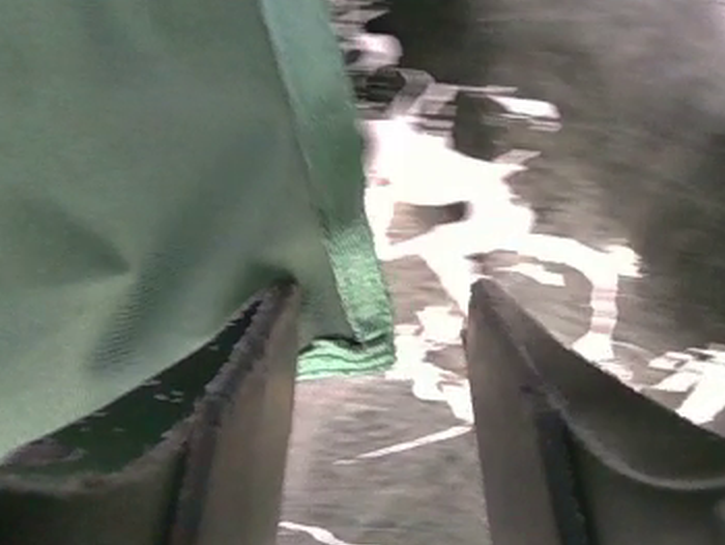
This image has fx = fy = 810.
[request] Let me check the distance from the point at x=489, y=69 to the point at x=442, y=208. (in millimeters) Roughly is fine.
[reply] approx. 28 millimetres
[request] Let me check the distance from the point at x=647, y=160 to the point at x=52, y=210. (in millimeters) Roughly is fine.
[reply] approx. 101 millimetres
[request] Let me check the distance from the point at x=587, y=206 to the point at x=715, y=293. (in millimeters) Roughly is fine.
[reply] approx. 38 millimetres
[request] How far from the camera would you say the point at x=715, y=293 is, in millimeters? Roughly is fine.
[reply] approx. 161 millimetres
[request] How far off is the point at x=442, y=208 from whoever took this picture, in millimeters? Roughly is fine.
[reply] approx. 143 millimetres
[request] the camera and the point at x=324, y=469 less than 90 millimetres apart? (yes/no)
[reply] no
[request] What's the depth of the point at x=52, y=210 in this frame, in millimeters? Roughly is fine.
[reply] approx. 133 millimetres
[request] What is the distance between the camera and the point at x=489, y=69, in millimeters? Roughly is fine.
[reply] approx. 126 millimetres
